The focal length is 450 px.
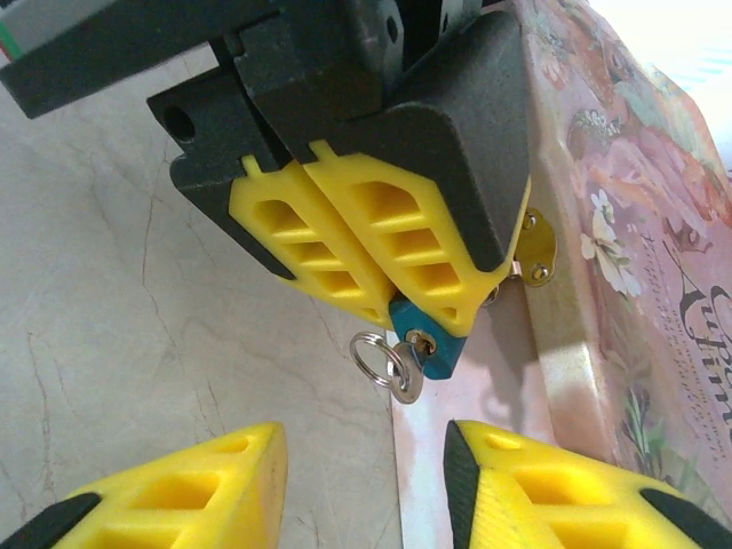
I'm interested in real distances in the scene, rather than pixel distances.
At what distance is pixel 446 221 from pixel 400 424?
0.396ft

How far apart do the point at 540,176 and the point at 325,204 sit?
79 mm

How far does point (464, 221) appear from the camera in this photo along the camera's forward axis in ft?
0.226

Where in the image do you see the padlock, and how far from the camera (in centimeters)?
[432,347], 10.7 centimeters

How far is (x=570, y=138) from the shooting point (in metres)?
0.142

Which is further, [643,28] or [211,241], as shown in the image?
[643,28]

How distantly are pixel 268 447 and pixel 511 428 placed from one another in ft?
0.259

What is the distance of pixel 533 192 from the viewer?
0.427 feet

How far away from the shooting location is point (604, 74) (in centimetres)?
17.7

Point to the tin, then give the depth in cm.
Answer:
(641, 286), 13.9 cm

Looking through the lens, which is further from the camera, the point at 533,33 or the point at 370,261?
the point at 533,33

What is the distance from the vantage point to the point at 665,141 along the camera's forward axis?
193mm

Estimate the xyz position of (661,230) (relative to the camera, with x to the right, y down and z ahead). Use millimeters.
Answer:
(111, -17, 164)

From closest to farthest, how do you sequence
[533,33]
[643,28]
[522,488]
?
[522,488] < [533,33] < [643,28]

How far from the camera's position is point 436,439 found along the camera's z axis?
0.153 m

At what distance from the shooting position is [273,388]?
5.89 inches

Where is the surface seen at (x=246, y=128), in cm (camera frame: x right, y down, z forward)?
(-1.8, -2.3, 6.9)

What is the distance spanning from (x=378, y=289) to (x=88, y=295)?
0.087 metres

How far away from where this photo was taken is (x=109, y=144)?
5.66 inches
